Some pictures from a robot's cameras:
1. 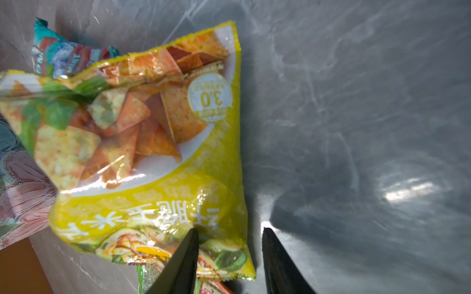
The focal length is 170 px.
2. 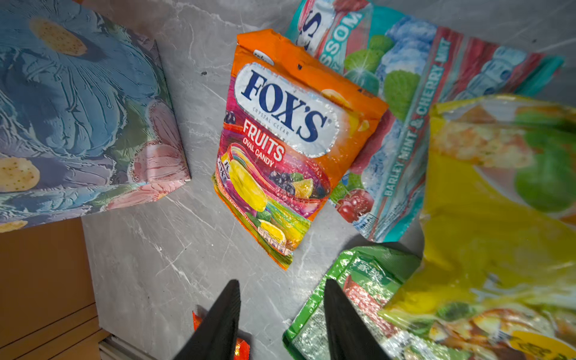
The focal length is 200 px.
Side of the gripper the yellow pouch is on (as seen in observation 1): left
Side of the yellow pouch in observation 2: right.
